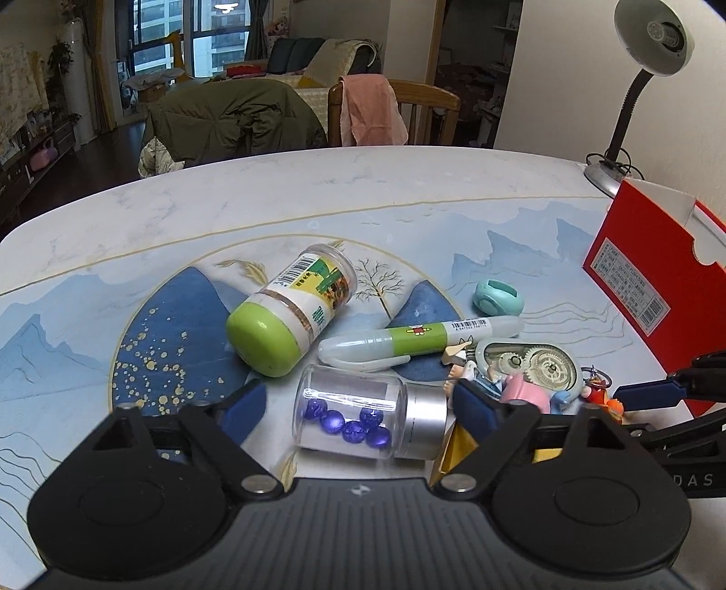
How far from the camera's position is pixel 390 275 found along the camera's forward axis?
10.39 inches

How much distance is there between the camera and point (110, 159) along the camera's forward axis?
7.662 ft

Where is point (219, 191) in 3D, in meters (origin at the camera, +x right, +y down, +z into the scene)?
(-0.159, -0.127, 0.350)

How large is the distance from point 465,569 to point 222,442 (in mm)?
62

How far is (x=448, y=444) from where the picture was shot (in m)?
0.139

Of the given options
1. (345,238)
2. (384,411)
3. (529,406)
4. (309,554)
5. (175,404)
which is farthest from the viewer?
(345,238)

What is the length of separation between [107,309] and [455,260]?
294mm

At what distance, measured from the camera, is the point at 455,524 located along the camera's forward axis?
4.8 centimetres

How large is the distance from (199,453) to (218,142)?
108.3 cm

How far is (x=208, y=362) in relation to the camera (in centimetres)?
19.4

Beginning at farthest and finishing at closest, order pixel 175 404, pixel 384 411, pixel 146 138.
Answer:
pixel 146 138 → pixel 175 404 → pixel 384 411

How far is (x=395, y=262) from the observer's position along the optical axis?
10.92 inches

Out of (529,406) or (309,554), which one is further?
(529,406)

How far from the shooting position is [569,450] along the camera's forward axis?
0.064 meters

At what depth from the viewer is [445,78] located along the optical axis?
10.106 ft

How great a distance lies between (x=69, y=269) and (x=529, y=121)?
121.3cm

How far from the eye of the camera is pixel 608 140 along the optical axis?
663 millimetres

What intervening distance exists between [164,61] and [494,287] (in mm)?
4795

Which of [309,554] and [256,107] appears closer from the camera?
[309,554]

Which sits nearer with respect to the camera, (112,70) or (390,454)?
(390,454)

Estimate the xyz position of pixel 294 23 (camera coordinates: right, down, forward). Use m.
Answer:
(-0.737, -3.189, 2.855)

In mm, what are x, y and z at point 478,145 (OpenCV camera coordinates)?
(1177, -1554, 2949)

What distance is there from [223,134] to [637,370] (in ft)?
3.691
